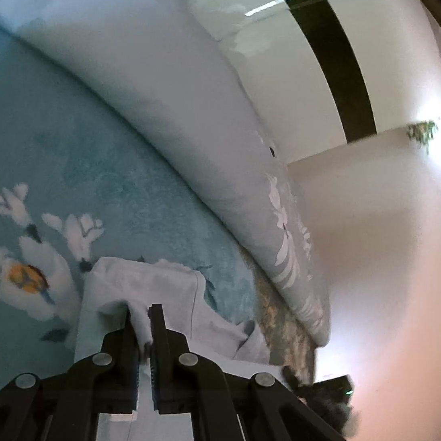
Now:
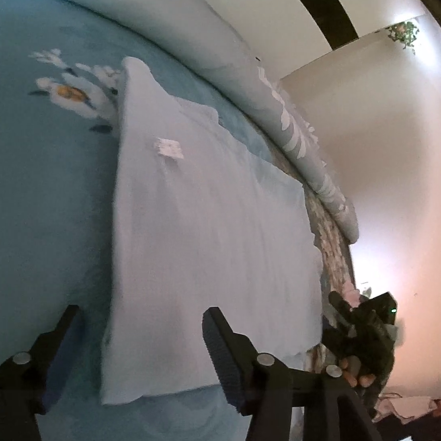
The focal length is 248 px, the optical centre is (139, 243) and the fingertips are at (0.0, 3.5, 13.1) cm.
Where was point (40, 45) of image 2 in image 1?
[2, 177]
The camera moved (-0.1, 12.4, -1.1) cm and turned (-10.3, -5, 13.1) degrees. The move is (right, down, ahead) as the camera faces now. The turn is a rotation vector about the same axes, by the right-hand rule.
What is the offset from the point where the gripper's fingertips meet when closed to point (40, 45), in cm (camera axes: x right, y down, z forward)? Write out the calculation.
In image 1: (2, 177)
Lens distortion: too large to triangulate
Depth by eye ≈ 15.2 cm
Right of the camera ≈ -8.7 cm
Down from the camera ≈ -17.4 cm
Offset = (right, down, depth) - fingertips = (-8.7, -17.4, 15.2) - (0.0, 3.5, 13.1) = (-8.7, -20.9, 2.1) cm
Would the fingertips close on that exact spot? no
